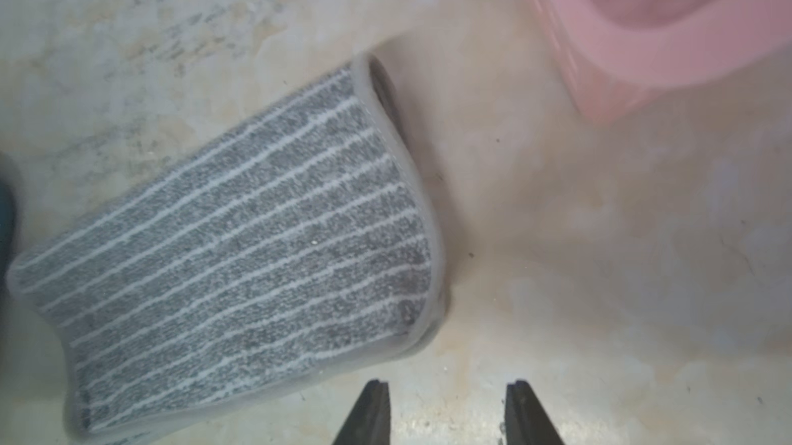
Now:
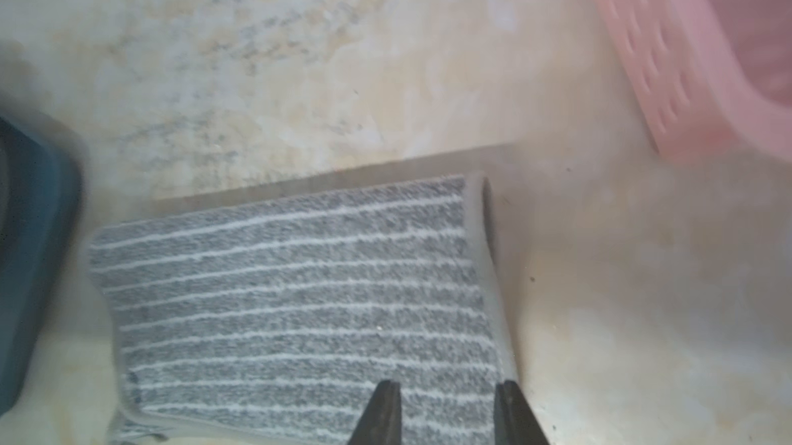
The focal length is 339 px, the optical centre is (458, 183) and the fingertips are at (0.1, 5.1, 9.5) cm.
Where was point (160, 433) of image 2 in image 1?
out of view
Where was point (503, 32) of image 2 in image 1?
[424, 7]
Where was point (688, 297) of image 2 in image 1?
[620, 256]
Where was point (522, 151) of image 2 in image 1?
[451, 126]
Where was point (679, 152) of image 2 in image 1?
[595, 108]
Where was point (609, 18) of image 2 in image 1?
out of view
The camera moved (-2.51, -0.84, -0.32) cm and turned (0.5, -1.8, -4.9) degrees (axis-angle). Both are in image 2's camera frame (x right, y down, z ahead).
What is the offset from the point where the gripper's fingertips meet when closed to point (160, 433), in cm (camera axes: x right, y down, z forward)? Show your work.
Match in image 1: out of view, so can't triangulate
Depth by eye ≈ 20.6 cm
Right of the camera ≈ -18.2 cm
Down from the camera ≈ 14.2 cm
From the fingertips = (right, down, depth) − fingertips = (-18.2, 14.2, 20.6) − (0.1, 5.1, 9.5) = (-18.3, 9.1, 11.1) cm
Between the fingers? no
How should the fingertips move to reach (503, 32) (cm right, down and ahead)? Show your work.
Match in image 1: (424, 7)
Lens distortion: small
With the camera's turn undone = (424, 7) rotated by (-0.5, 1.8, 4.9) degrees = (450, 9)
Disparity in x = 450 − 503 = -53 px
Pixels from centre = 450 − 458 = -8 px
Depth = (focal length × move right − pixels from centre × move ahead) / disparity = (339 × (-2.51) − (-8) × (-0.32)) / (-53) = (-850.89 − 2.56) / (-53) = -853.45 / (-53) = 16.1 cm
Right of the camera ≈ 2.1 cm
Down from the camera ≈ -6.7 cm
From the fingertips = (right, down, depth) − fingertips = (2.1, -6.7, 16.1) − (0.1, 5.1, 9.5) = (2.0, -11.8, 6.6) cm
Between the fingers? no
